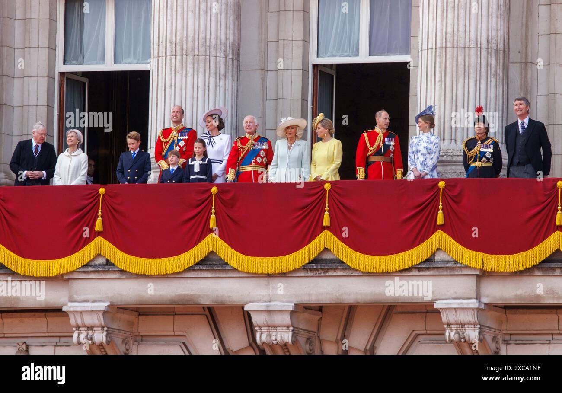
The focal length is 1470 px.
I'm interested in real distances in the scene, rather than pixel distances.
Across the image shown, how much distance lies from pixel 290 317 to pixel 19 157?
269 inches

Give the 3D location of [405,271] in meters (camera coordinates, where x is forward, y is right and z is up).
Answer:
(25.67, 2.18, -1.31)

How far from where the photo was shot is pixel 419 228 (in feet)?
84.4

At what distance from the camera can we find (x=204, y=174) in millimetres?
27453

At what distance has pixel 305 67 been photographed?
1249 inches

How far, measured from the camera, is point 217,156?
28.4m

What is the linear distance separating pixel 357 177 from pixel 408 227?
194 centimetres

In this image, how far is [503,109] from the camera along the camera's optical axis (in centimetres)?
2864

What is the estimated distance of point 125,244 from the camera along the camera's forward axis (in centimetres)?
2695

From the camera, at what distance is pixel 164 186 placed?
2689cm

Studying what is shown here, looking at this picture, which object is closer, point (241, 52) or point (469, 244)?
point (469, 244)

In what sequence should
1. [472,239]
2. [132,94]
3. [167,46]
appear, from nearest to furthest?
[472,239] → [167,46] → [132,94]

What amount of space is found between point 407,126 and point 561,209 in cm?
1457

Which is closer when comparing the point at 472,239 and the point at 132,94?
the point at 472,239

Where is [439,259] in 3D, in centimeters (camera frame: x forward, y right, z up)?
(2559, 277, -110)

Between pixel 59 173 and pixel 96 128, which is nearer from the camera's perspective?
pixel 59 173

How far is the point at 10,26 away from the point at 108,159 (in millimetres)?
3956

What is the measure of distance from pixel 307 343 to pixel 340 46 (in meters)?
7.50

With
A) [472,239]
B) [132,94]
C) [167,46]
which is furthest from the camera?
[132,94]

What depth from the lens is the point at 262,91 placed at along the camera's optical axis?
31.8 metres

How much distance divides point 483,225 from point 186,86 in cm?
743

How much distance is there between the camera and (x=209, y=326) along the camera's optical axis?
28266 millimetres

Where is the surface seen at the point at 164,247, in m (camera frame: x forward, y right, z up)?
(26.73, -2.13, -0.94)
